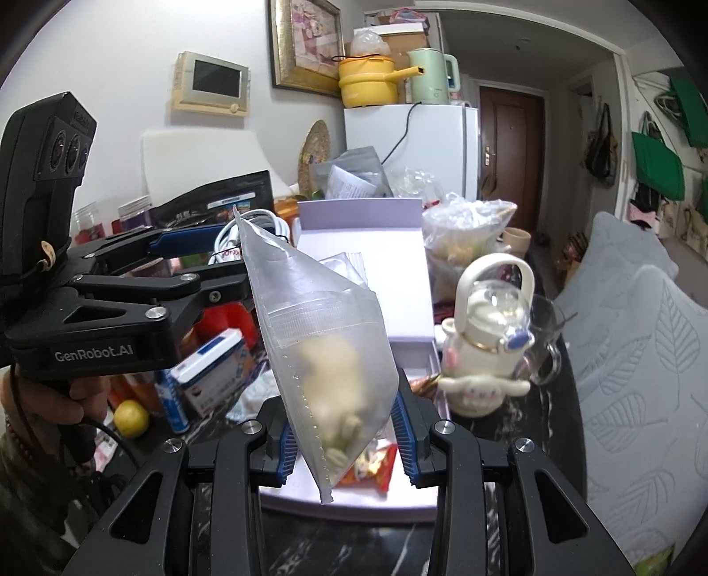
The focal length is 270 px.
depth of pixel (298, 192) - 66 centimetres
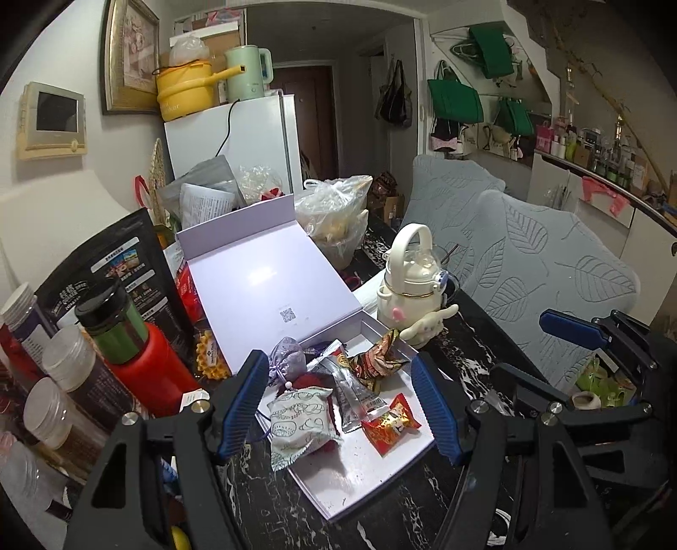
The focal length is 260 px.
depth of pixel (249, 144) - 83 centimetres
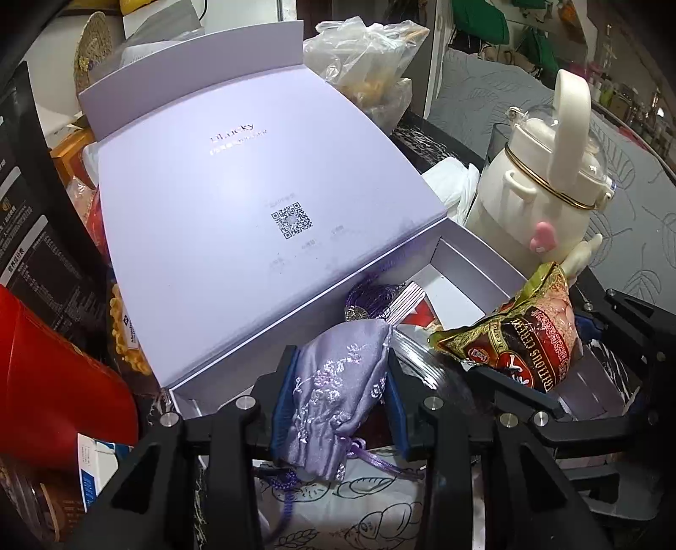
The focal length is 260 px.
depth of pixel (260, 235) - 14 centimetres
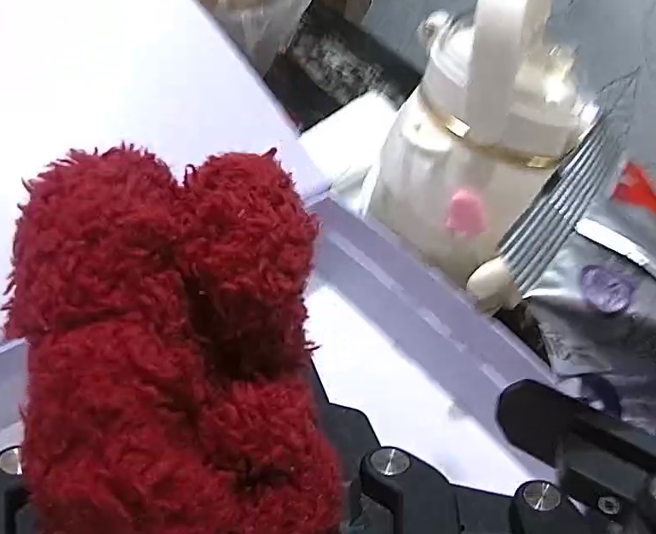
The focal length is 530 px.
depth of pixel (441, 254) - 24 centimetres
